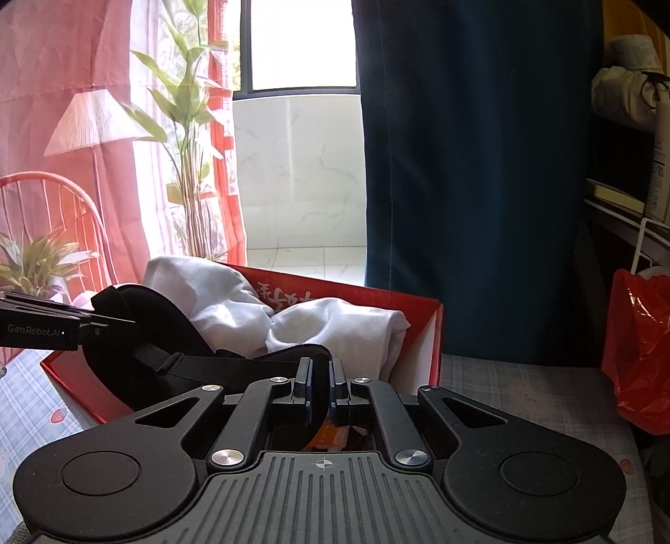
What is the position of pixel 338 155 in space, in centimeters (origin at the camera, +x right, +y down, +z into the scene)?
(11.4, -84.2, 179.9)

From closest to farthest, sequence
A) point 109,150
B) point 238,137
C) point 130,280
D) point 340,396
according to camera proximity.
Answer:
point 340,396
point 109,150
point 130,280
point 238,137

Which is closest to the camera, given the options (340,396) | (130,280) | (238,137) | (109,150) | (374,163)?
(340,396)

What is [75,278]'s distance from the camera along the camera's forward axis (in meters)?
0.495

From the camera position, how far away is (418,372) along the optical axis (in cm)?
23.4

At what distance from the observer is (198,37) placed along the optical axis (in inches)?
23.40

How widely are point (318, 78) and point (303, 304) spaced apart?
1935 millimetres

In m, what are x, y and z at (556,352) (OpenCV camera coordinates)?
(0.340, 0.086, 0.349)

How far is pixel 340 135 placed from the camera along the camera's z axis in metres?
1.736

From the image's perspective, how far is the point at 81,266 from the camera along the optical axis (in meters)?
0.506

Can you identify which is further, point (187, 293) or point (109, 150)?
point (109, 150)

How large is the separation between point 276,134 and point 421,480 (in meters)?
1.994

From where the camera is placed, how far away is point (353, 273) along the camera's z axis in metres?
1.746

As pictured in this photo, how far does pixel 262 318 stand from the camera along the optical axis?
0.281 m

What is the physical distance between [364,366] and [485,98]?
29.0 centimetres

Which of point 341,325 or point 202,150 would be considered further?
point 202,150

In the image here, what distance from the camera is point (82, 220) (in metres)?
0.485

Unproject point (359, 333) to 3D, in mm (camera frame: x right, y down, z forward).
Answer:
(31, 32, 239)

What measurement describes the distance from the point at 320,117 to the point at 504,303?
172.8 centimetres

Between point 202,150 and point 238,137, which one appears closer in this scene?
point 202,150

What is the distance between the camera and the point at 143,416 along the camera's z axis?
0.221 ft

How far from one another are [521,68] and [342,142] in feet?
5.596

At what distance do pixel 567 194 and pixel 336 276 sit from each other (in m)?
1.477
